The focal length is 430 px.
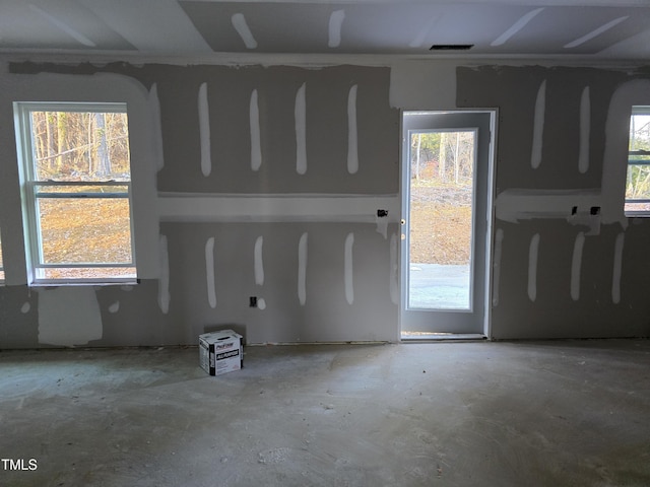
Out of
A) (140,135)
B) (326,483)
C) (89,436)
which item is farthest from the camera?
(140,135)

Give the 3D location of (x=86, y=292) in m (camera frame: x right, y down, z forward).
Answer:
(-2.12, 0.44, 3.85)

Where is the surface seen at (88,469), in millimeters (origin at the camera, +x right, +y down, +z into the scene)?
(-1235, 1182, 2264)

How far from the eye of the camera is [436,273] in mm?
4242

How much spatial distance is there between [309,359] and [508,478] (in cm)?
183

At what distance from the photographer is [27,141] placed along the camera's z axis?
3734 millimetres

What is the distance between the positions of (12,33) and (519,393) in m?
4.41

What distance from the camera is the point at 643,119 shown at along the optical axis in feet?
13.2

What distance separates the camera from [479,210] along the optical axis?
404 centimetres

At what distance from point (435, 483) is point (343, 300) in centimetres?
198

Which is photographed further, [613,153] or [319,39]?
[613,153]

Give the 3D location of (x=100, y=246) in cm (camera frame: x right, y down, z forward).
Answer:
(-202, 2, 389)

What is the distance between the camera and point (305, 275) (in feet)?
12.9

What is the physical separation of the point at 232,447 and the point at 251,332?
1.58 meters

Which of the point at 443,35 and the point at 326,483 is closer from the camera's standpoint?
the point at 326,483

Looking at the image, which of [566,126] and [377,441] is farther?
[566,126]

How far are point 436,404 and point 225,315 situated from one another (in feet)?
6.56

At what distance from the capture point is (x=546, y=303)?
4047 mm

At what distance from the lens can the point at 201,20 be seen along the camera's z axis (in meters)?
2.81

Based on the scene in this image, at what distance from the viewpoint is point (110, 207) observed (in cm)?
383

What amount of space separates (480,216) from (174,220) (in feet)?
9.18

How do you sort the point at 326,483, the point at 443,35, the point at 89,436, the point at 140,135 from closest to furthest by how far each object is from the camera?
the point at 326,483 → the point at 89,436 → the point at 443,35 → the point at 140,135

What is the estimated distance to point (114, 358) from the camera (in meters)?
3.70
